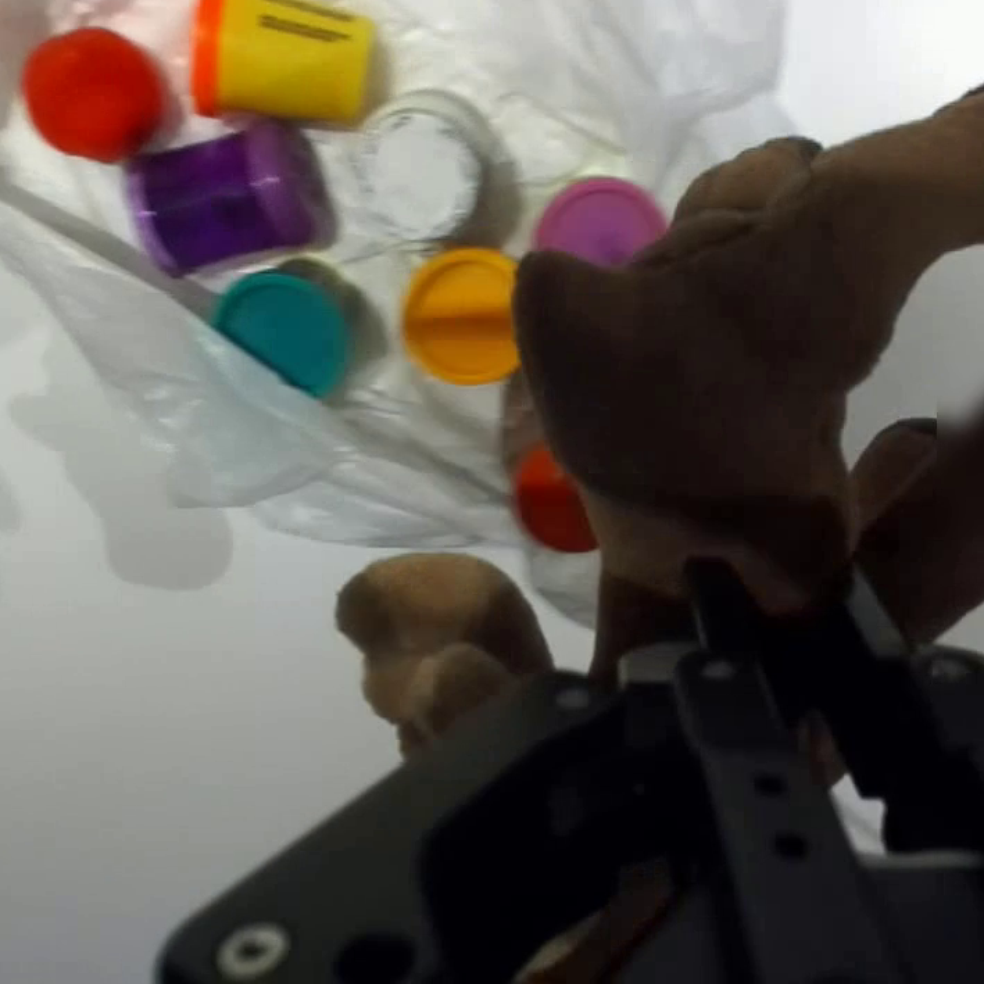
Input: If an object sitting exactly at the photo's centre swapped places with the purple jar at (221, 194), which way would that object move, right or left?
(A) left (B) right
Output: A
Input: Someone directly in front of the camera, looking back at it, wants to face the purple jar. Should they turn right or left?
(A) right (B) left
Output: A
